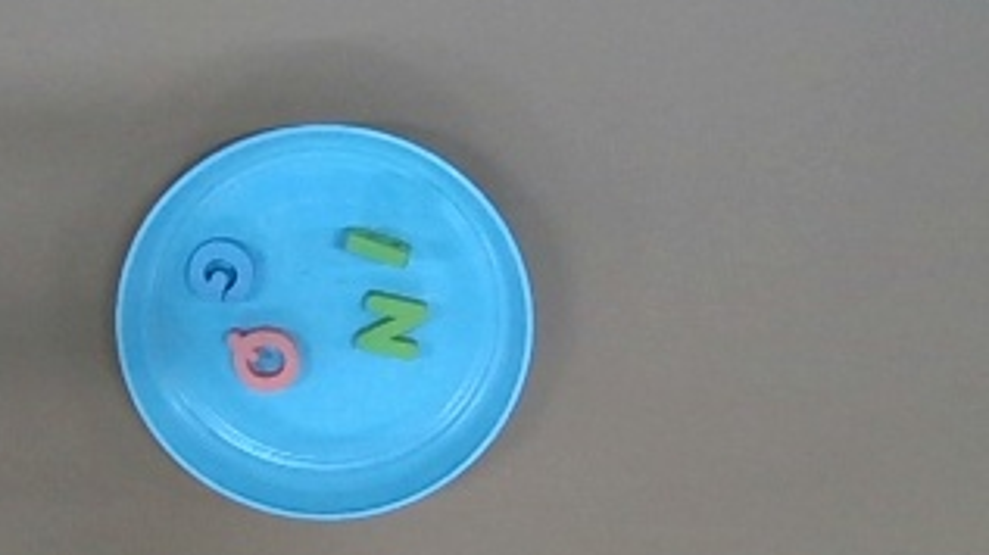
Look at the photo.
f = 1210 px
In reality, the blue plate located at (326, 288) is 7.8 inches wide.
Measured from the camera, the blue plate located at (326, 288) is 23.2 inches away.
